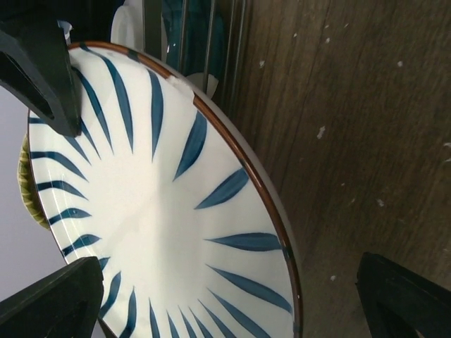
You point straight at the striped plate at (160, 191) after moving 0.035 metres to the left and 0.003 metres up.
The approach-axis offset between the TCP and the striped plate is 0.052 metres.
